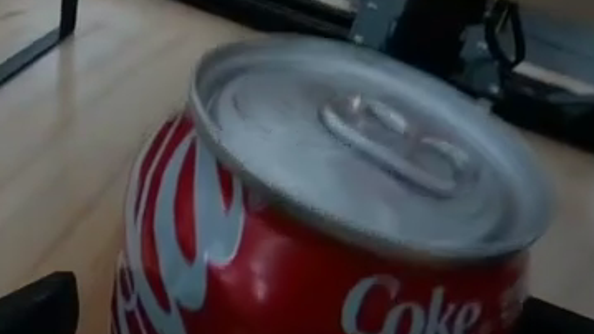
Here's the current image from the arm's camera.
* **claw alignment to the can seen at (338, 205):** right 4 mm, then up 33 mm
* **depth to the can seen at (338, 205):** 66 mm
